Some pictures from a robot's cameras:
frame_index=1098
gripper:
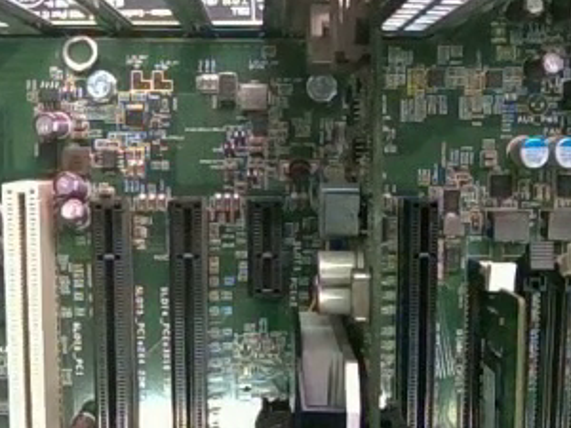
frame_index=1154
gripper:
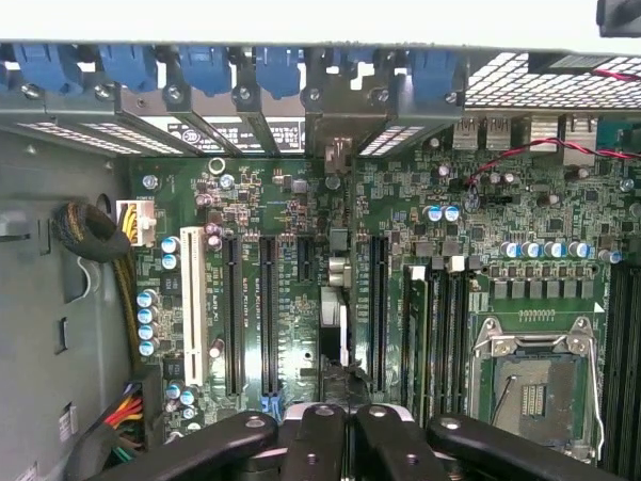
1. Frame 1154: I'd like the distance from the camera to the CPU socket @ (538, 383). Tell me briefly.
Roughly 0.247 m.
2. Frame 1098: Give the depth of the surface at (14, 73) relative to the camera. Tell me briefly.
0.198 m.
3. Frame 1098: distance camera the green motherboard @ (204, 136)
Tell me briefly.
Roughly 0.202 m.
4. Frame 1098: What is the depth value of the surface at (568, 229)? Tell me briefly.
Estimated at 0.203 m.
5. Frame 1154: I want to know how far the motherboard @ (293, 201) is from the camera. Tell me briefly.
0.235 m from the camera.
